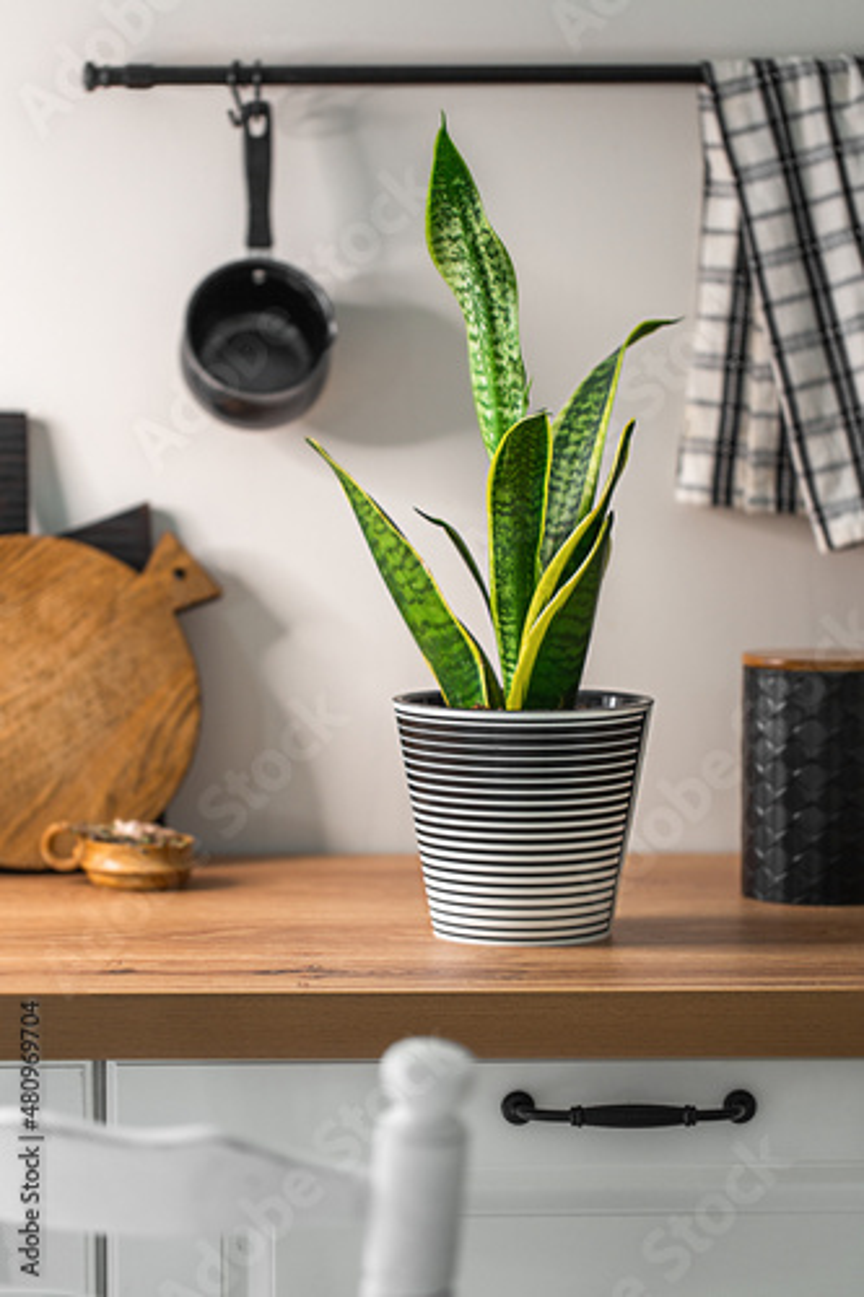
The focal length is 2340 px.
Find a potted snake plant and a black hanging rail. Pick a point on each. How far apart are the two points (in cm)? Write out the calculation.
Potted snake plant: pixel (543, 590), depth: about 160.4 cm
Black hanging rail: pixel (395, 73), depth: about 187.5 cm
Offset in the image plane: about 43.3 cm
Depth offset = 187.5 - 160.4 = 27.1 cm
Distance = sqrt(offset in the image plane^2 + depth offset^2) = sqrt(43.3^2 + 27.1^2) = 51.1 cm
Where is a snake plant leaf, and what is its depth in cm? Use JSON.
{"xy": [478, 289], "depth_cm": 163.5}
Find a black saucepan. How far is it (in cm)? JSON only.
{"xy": [258, 317], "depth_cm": 190.5}
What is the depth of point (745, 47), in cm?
191.8
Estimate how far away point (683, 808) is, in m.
1.952
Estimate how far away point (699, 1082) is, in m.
1.508
